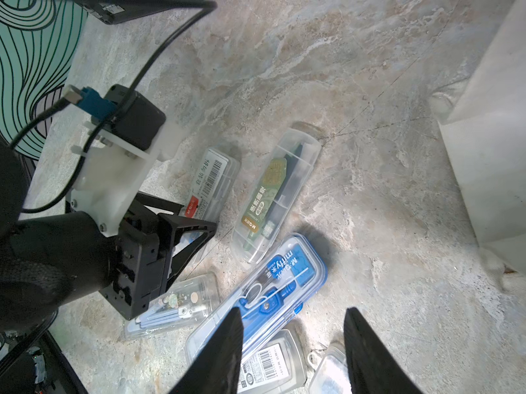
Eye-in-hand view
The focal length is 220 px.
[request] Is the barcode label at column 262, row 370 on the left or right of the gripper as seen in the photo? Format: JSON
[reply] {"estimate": "left"}
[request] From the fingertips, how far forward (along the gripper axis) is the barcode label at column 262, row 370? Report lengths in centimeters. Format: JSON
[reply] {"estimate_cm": 4.6}
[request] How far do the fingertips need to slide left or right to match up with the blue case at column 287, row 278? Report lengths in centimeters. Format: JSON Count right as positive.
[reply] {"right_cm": -0.2}
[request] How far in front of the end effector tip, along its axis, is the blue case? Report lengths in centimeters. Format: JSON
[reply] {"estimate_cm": 7.9}
